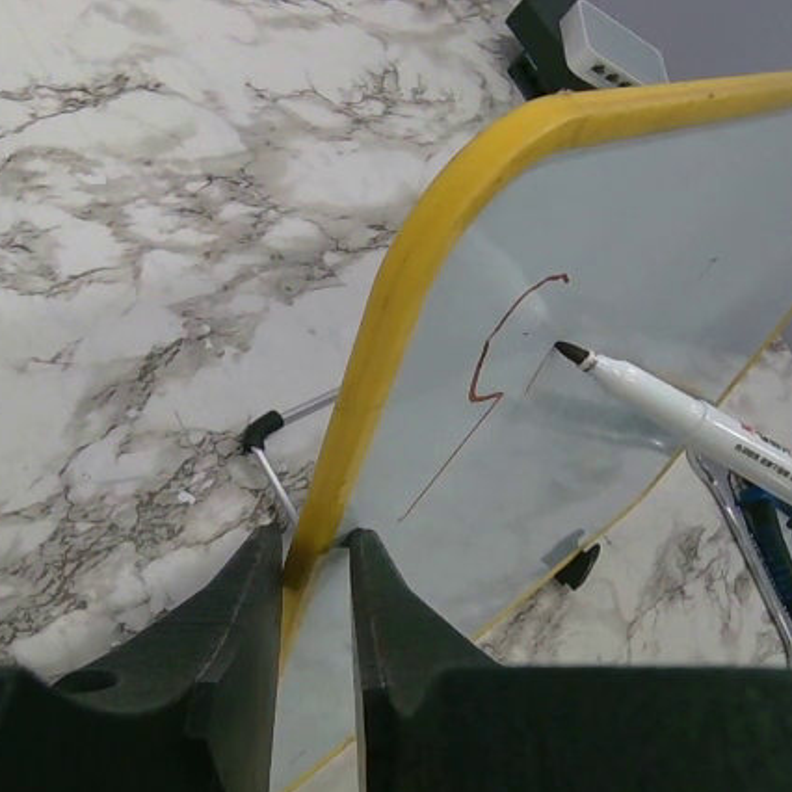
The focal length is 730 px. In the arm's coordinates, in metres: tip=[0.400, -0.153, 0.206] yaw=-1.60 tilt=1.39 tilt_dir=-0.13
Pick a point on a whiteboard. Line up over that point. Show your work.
Whiteboard: pixel (664, 250)
Going straight down, the gripper lands at: (317, 545)
Offset right in the image ≈ 0.057 m
Offset up in the image ≈ 0.061 m
Image right, in the arm's axes = (cos(yaw), sin(yaw)) = (cos(-1.60), sin(-1.60)) = (-0.029, -1.000)
Image up, in the arm's axes = (-sin(yaw), cos(yaw)) = (1.000, -0.029)
Move = offset right × image right + offset up × image up = 0.057 × (-0.029, -1.000) + 0.061 × (1.000, -0.029) = (0.059, -0.059) m
New position = tip + move = (0.400, -0.153) + (0.059, -0.059) = (0.459, -0.212) m
Length of the move = √(0.059² + (-0.059)²) = 0.083 m
Already lined up (within 0.02 m)? 0.083 ≥ 0.02, so no
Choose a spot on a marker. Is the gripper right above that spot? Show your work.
Marker: pixel (705, 426)
Going straight down, the gripper lands at: (317, 545)
Offset right in the image ≈ 0.073 m
Offset up in the image ≈ 0.026 m
Image right, in the arm's axes = (cos(yaw), sin(yaw)) = (cos(-1.60), sin(-1.60)) = (-0.029, -1.000)
Image up, in the arm's axes = (-sin(yaw), cos(yaw)) = (1.000, -0.029)
Move = offset right × image right + offset up × image up = 0.073 × (-0.029, -1.000) + 0.026 × (1.000, -0.029) = (0.024, -0.074) m
New position = tip + move = (0.400, -0.153) + (0.024, -0.074) = (0.424, -0.227) m
Length of the move = √(0.024² + (-0.074)²) = 0.078 m
Lined up (within 0.02 m)? 0.078 ≥ 0.02, so no
